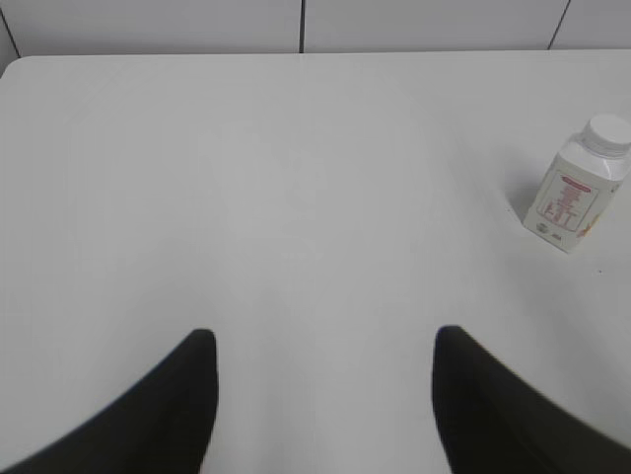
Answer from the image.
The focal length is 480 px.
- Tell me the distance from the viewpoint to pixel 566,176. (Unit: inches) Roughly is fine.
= 16
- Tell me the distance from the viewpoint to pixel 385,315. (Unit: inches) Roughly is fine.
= 16
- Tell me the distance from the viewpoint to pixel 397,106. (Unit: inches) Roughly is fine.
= 24
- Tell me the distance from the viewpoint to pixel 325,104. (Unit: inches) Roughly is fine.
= 24
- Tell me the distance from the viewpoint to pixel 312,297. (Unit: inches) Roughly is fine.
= 16
